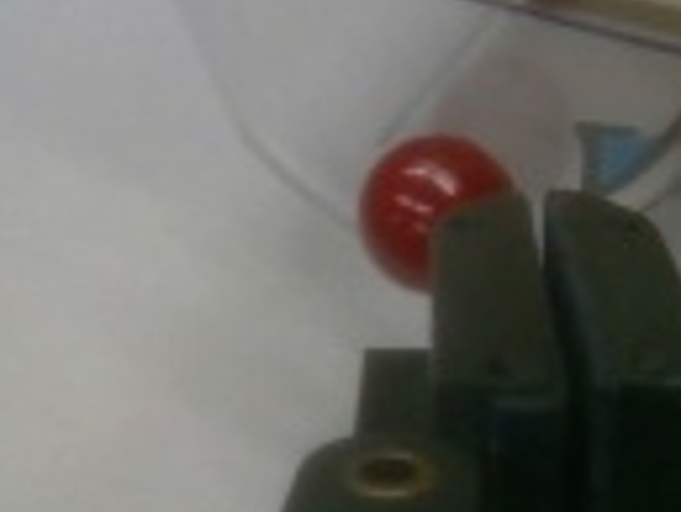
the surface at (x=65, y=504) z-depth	0.179 m
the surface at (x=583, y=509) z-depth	0.075 m
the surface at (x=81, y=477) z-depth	0.182 m
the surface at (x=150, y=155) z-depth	0.220 m
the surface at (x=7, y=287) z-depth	0.209 m
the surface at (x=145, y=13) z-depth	0.246 m
